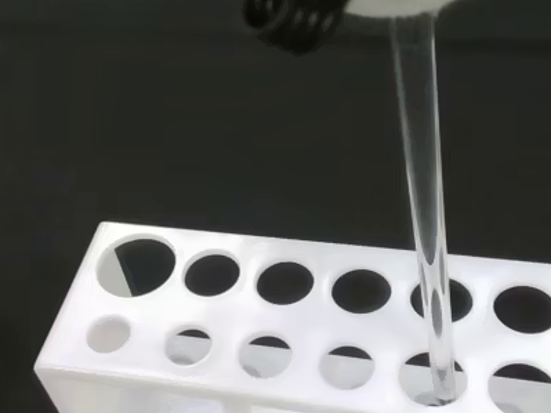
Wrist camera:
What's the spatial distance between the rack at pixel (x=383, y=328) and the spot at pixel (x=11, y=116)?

about 0.333 m

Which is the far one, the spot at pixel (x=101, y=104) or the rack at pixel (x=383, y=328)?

the spot at pixel (x=101, y=104)

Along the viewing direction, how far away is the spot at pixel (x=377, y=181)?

about 0.467 m

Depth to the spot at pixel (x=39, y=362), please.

about 0.304 m

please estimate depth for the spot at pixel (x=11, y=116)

about 0.540 m

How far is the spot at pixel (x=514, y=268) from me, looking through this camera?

about 0.312 m

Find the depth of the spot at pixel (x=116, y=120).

about 0.527 m

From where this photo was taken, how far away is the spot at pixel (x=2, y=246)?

about 0.464 m

